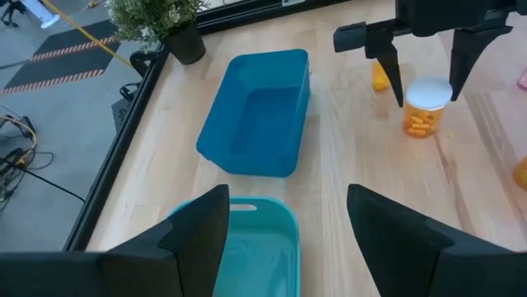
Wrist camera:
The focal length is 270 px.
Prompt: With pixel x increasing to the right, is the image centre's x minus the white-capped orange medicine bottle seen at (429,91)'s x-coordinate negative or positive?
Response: negative

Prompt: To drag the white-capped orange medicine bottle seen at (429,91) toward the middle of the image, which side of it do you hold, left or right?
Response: left

